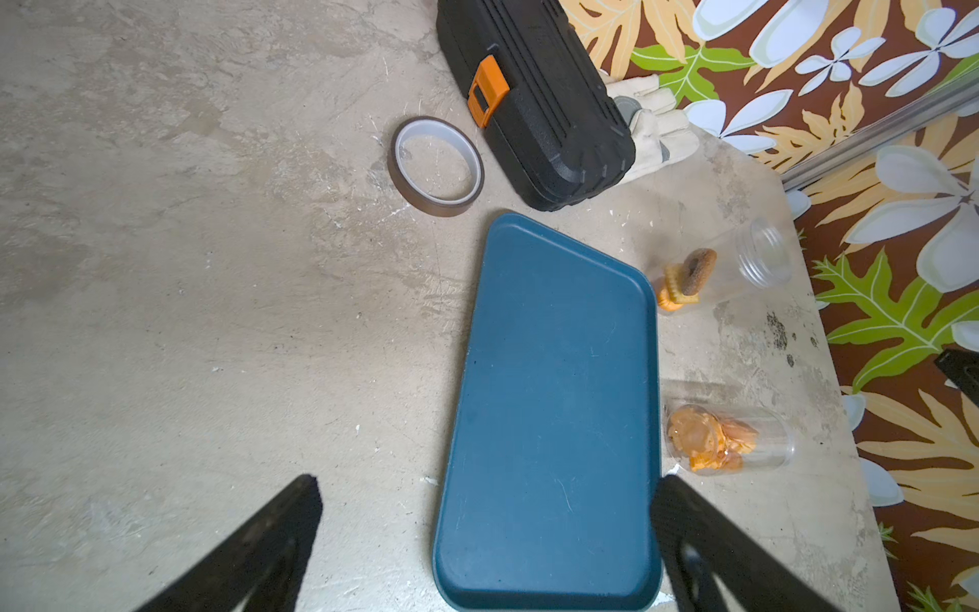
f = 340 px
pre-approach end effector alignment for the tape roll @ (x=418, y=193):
left 2.3 inches, then up 1.3 inches
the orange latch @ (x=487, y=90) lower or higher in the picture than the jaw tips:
higher
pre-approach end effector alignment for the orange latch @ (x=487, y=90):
right 0.0 inches, then up 4.3 inches
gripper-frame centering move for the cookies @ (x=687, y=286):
right 8.6 inches, then down 2.6 inches
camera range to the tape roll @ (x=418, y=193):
11.8 inches
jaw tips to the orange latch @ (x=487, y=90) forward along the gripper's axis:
12.6 inches
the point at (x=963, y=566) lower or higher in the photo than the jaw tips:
lower
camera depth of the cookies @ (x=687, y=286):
14.7 inches
